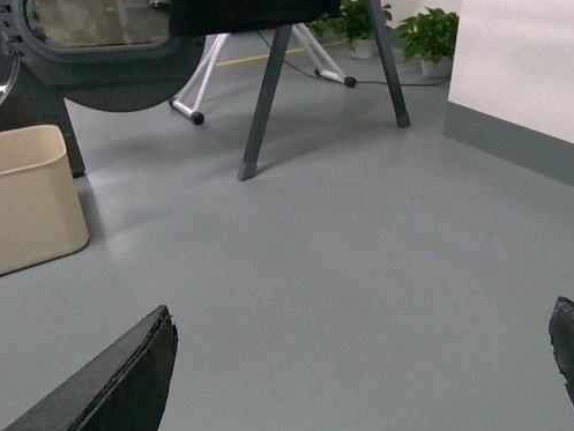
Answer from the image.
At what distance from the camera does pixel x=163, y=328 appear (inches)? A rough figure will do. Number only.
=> 4
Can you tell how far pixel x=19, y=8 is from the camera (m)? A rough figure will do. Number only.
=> 1.02
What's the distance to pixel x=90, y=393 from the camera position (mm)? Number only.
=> 74
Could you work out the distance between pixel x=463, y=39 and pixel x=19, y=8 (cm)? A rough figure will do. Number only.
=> 119
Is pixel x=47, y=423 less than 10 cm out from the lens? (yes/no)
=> Yes.
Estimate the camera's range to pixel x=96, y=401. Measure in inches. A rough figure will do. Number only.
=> 3
